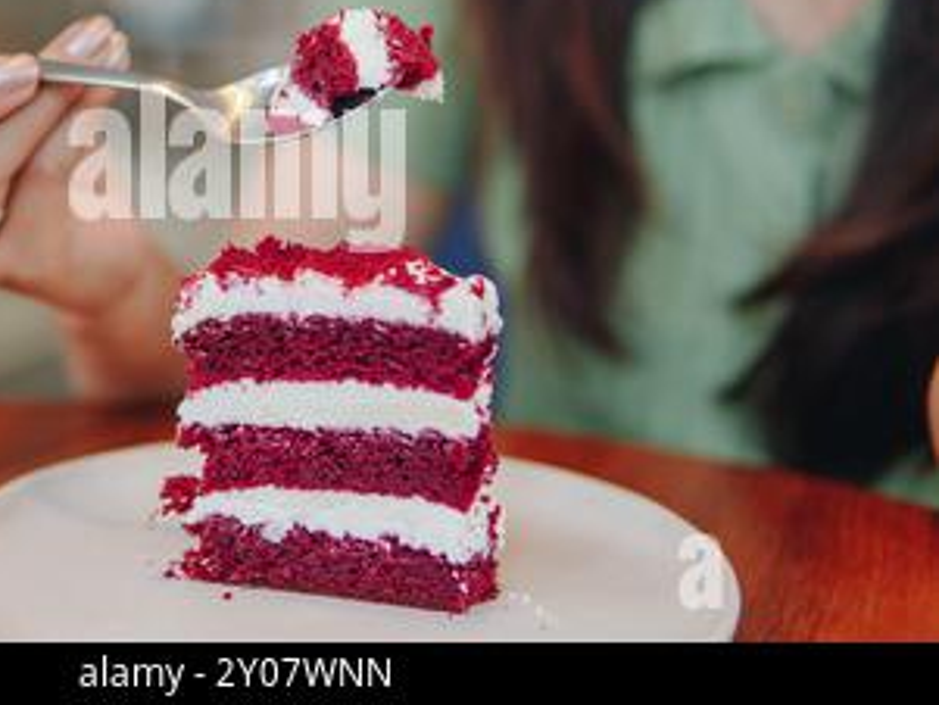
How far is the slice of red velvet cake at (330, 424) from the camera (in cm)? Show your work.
Edge pixels: (334, 246), (334, 597)
Real size ≈ 8.4 cm
Apparent size = 597 - 246 = 351 px
Focal length ≈ 2940 px
Depth = focal length × real size / apparent size = 2940 × 8.4 / 351 = 70.4 cm
